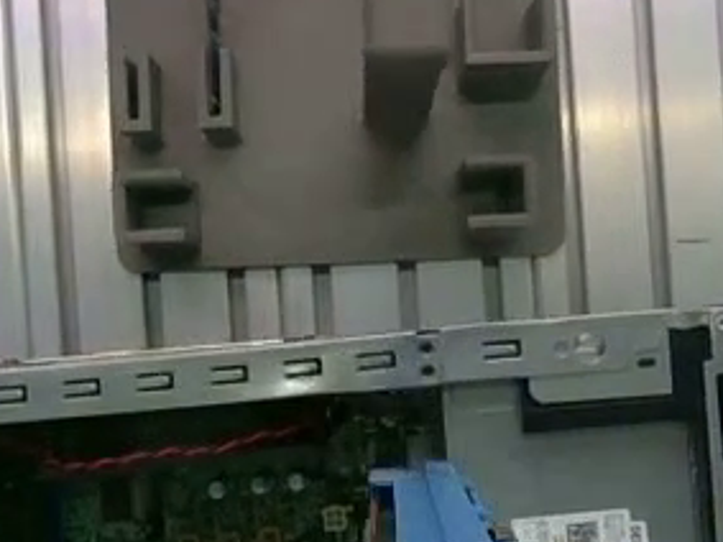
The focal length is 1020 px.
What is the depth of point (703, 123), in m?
0.479
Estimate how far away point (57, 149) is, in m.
0.479
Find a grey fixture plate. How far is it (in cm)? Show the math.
Location: (264, 154)
Edge pixels: (110, 29), (555, 13)
Span in the image = sqrt((555 - 110)^2 + (29 - 13)^2) = 445 px
Real span ≈ 20.3 cm
Distance = focal length * real span / span in the image = 1020 * 20.3 / 445 = 46.5 cm
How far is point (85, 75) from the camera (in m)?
0.476
